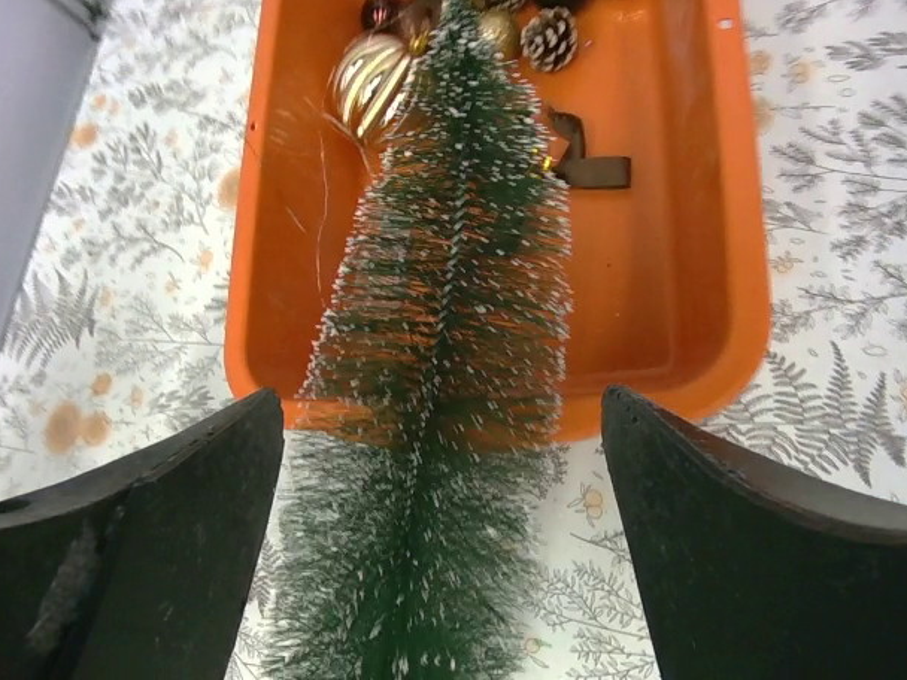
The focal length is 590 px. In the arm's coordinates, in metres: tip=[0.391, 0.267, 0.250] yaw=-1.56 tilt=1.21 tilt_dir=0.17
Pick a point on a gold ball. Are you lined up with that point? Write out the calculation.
Gold ball: pixel (497, 24)
Where the gripper would land if lowered straight down: (514, 436)
Gap right in the picture ≈ -0.030 m
Gap up in the picture ≈ 0.294 m
Picture right, in the arm's axes = (cos(yaw), sin(yaw)) = (cos(-1.56), sin(-1.56)) = (0.011, -1.000)
Picture up, in the arm's axes = (-sin(yaw), cos(yaw)) = (1.000, 0.011)
Move = gap right * picture right + gap up * picture up = -0.030 * (0.011, -1.000) + 0.294 * (1.000, 0.011) = (0.294, 0.033) m
New position = tip + move = (0.391, 0.267) + (0.294, 0.033) = (0.685, 0.300) m
Length of the move = sqrt(0.294^2 + 0.033^2) = 0.296 m
Lined up (within 0.02 m)? 0.296 >= 0.02, so no
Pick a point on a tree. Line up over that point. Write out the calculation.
Tree: pixel (405, 568)
Where the gripper would land if lowered straight down: (514, 436)
Gap right in the picture ≈ -0.035 m
Gap up in the picture ≈ -0.045 m
Picture right, in the arm's axes = (cos(yaw), sin(yaw)) = (cos(-1.56), sin(-1.56)) = (0.011, -1.000)
Picture up, in the arm's axes = (-sin(yaw), cos(yaw)) = (1.000, 0.011)
Move = gap right * picture right + gap up * picture up = -0.035 * (0.011, -1.000) + (-0.045) * (1.000, 0.011) = (-0.045, 0.035) m
New position = tip + move = (0.391, 0.267) + (-0.045, 0.035) = (0.346, 0.302) m
Length of the move = sqrt((-0.045)^2 + 0.035^2) = 0.057 m
Lined up to begin with (within 0.02 m)? 0.057 >= 0.02, so no
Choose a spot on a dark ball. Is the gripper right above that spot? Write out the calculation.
Dark ball: pixel (382, 8)
Where the gripper would land if lowered straight down: (514, 436)
Gap right in the picture ≈ -0.121 m
Gap up in the picture ≈ 0.344 m
Picture right, in the arm's axes = (cos(yaw), sin(yaw)) = (cos(-1.56), sin(-1.56)) = (0.011, -1.000)
Picture up, in the arm's axes = (-sin(yaw), cos(yaw)) = (1.000, 0.011)
Move = gap right * picture right + gap up * picture up = -0.121 * (0.011, -1.000) + 0.344 * (1.000, 0.011) = (0.343, 0.125) m
New position = tip + move = (0.391, 0.267) + (0.343, 0.125) = (0.734, 0.392) m
Length of the move = sqrt(0.343^2 + 0.125^2) = 0.365 m
Lined up (within 0.02 m)? 0.365 >= 0.02, so no
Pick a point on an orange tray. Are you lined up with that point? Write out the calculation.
Orange tray: pixel (667, 266)
Where the gripper would land if lowered straight down: (514, 436)
Gap right in the picture ≈ 0.059 m
Gap up in the picture ≈ 0.117 m
Picture right, in the arm's axes = (cos(yaw), sin(yaw)) = (cos(-1.56), sin(-1.56)) = (0.011, -1.000)
Picture up, in the arm's axes = (-sin(yaw), cos(yaw)) = (1.000, 0.011)
Move = gap right * picture right + gap up * picture up = 0.059 * (0.011, -1.000) + 0.117 * (1.000, 0.011) = (0.118, -0.058) m
New position = tip + move = (0.391, 0.267) + (0.118, -0.058) = (0.509, 0.209) m
Length of the move = sqrt(0.118^2 + (-0.058)^2) = 0.131 m
Lined up (within 0.02 m)? 0.131 >= 0.02, so no
